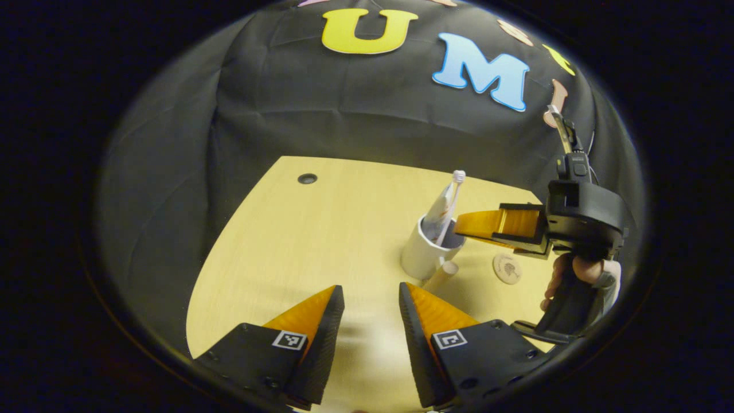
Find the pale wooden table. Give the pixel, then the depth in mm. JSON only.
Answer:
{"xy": [298, 252], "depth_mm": 352}

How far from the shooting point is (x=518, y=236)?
4.88 inches

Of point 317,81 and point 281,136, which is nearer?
point 317,81

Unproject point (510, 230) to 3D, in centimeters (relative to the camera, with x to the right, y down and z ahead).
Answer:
(13.9, 2.4, 13.8)

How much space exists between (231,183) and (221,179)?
0.237 ft

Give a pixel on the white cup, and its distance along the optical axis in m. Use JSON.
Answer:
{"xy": [425, 255], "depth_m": 0.285}

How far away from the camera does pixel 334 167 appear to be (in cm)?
63.6

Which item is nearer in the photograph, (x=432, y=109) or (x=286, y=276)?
(x=286, y=276)

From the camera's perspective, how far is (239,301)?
23.6 centimetres

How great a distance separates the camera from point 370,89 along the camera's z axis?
0.50 m

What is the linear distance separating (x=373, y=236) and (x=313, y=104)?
1.798 feet

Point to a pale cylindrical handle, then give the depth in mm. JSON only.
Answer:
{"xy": [440, 275], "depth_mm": 241}

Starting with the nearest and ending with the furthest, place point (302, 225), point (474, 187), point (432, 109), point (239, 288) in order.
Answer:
point (239, 288), point (302, 225), point (432, 109), point (474, 187)

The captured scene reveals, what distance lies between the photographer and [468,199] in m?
0.57

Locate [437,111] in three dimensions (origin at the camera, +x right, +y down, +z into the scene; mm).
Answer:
(253, -397, 536)

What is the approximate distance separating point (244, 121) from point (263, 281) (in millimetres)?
696

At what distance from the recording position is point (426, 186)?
60.7 cm

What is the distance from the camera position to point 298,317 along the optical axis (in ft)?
0.31

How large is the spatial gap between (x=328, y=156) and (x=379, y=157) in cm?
19.8

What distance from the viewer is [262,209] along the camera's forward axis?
0.43 meters
